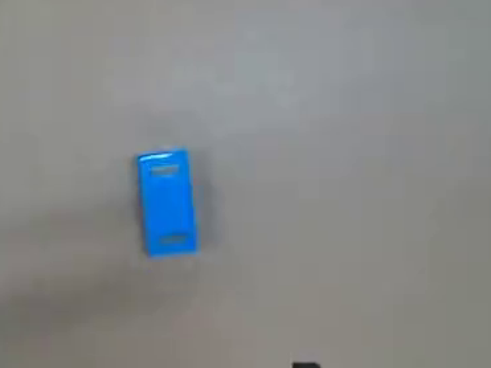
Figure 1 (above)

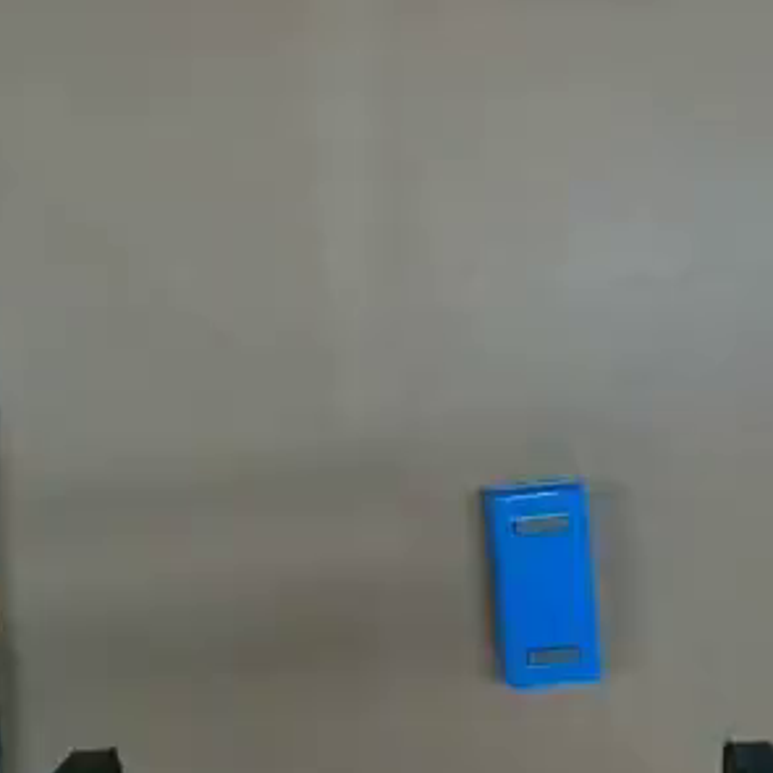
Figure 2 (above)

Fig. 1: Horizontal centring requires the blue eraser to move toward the right.
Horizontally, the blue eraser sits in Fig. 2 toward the right.
